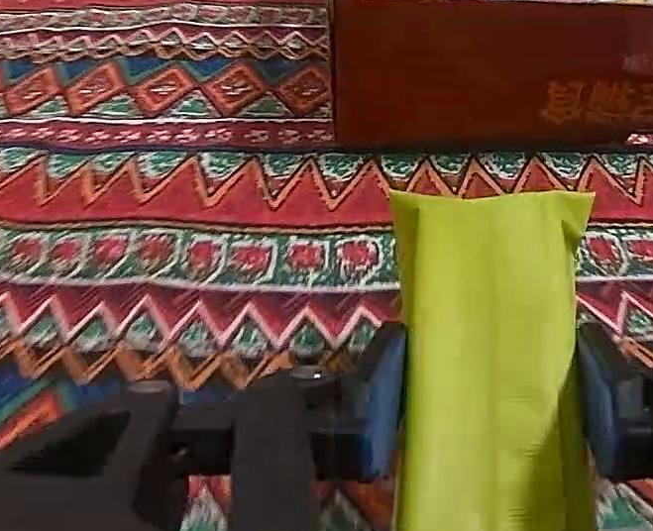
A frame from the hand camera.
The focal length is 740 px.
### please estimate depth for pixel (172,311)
0.235 m

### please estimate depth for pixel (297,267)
0.250 m

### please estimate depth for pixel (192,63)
0.360 m

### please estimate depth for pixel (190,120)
0.321 m

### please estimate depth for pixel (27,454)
0.086 m

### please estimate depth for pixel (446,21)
0.260 m

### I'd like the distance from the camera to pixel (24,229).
0.267 m

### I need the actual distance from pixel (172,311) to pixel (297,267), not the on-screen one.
0.045 m

